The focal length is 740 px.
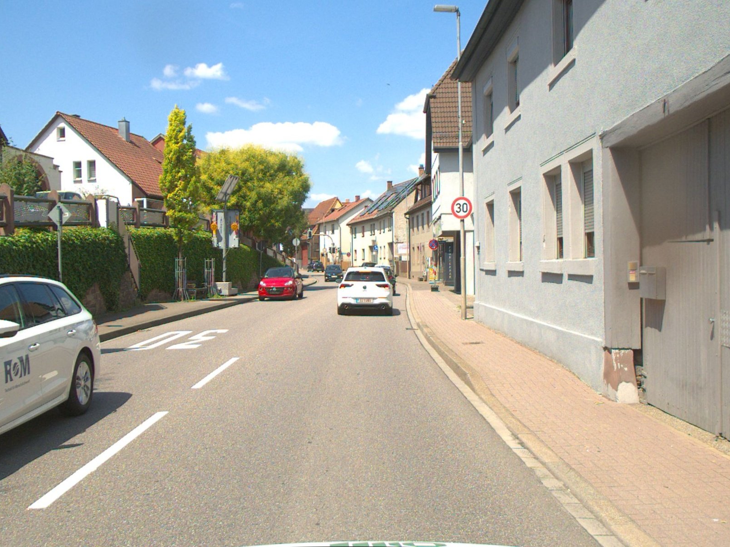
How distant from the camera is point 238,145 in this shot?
48803 millimetres

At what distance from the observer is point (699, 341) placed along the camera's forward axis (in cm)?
720

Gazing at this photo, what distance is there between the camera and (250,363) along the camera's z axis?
1173 centimetres

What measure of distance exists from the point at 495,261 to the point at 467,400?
756cm

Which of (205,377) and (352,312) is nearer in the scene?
(205,377)

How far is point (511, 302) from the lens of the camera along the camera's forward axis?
14.4 metres

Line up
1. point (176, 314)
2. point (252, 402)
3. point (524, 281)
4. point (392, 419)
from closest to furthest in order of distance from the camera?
point (392, 419) → point (252, 402) → point (524, 281) → point (176, 314)

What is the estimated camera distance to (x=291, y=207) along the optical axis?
45.7 meters

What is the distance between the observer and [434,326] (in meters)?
17.2

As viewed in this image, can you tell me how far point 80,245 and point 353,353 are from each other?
9658 millimetres

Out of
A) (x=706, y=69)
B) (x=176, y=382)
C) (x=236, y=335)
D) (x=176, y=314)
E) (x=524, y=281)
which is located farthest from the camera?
(x=176, y=314)

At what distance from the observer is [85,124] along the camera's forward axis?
1985 inches

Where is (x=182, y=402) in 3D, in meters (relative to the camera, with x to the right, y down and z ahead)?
(-2.13, 1.44, 8.57)

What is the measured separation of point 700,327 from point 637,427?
3.68 feet

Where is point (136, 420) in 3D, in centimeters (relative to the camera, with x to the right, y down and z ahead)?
(-234, 143, 748)

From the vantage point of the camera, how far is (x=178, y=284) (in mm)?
31850

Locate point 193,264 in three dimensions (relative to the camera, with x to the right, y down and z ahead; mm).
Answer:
(-7888, -390, 33615)

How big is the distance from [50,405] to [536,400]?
520cm

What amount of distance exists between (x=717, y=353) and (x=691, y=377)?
1.92 ft

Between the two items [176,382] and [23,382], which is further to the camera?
[176,382]

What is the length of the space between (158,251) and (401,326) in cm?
1452

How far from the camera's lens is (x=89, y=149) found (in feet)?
157
